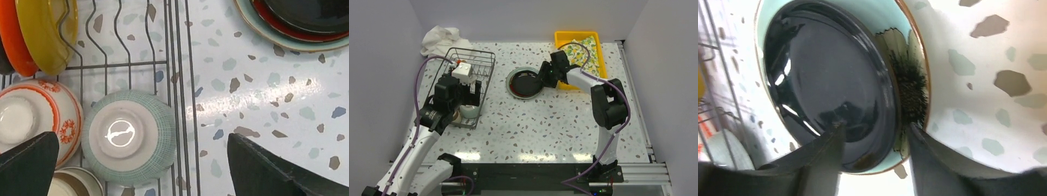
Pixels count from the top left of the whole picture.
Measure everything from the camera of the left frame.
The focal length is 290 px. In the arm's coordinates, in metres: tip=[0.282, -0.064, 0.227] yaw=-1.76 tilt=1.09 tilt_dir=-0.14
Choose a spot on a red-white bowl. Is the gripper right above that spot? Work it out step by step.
Red-white bowl: pixel (25, 122)
Spot straight below the gripper: (160, 150)
Gap right in the picture ≈ -0.131 m
Gap up in the picture ≈ 0.026 m
Picture right, in the arm's axes = (cos(yaw), sin(yaw)) = (cos(-1.76), sin(-1.76)) = (-0.188, -0.982)
Picture up, in the arm's axes = (-sin(yaw), cos(yaw)) = (0.982, -0.188)
Move = gap right × picture right + gap up × picture up = -0.131 × (-0.188, -0.982) + 0.026 × (0.982, -0.188) = (0.050, 0.124) m
New position = tip + move = (0.282, -0.064) + (0.050, 0.124) = (0.332, 0.060) m
Length of the move = √(0.050² + 0.124²) = 0.134 m
Lined up (within 0.02 m)? 0.134 ≥ 0.02, so no
